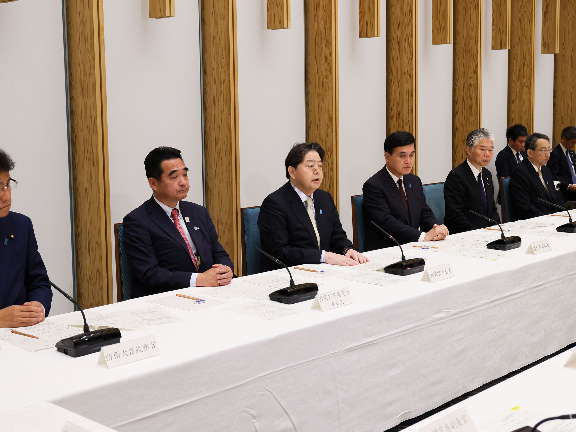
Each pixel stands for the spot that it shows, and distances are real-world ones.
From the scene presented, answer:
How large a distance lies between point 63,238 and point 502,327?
8.39 feet

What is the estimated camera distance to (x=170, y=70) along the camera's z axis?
4006mm

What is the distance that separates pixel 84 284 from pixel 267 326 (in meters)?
2.14

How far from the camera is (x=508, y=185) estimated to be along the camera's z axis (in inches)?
195

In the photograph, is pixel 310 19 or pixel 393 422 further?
pixel 310 19

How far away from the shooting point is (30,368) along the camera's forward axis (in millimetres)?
1550

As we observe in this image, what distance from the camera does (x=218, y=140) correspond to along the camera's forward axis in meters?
4.15

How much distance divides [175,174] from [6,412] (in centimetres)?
158

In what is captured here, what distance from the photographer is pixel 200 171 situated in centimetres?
428

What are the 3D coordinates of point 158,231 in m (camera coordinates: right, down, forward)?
(-0.60, 0.07, 2.77)

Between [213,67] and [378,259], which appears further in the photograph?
[213,67]

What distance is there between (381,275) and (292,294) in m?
0.57

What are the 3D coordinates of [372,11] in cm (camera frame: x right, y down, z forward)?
(70, -169, 494)

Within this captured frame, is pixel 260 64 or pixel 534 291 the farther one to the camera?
pixel 260 64

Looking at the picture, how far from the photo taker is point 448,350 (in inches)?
91.1

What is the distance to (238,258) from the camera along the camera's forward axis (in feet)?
14.2

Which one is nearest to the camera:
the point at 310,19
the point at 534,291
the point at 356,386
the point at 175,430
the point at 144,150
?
the point at 175,430

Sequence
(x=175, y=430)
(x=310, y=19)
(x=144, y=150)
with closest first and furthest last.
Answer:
(x=175, y=430)
(x=144, y=150)
(x=310, y=19)

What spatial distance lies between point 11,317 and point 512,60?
642 cm

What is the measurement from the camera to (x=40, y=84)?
3.44 meters

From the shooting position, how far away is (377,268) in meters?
2.75

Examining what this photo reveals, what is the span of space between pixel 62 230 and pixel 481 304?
2.48 m

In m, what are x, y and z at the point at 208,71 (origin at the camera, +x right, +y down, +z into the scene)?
(-0.55, -1.01, 4.16)
